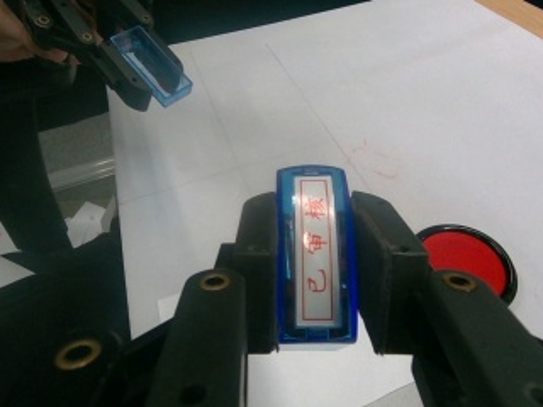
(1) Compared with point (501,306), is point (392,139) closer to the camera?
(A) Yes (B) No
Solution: (B) No
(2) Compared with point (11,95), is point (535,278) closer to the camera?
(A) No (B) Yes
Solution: (B) Yes
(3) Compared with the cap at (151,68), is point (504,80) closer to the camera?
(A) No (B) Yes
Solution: (A) No
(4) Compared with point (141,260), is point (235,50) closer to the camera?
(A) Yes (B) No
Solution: (B) No
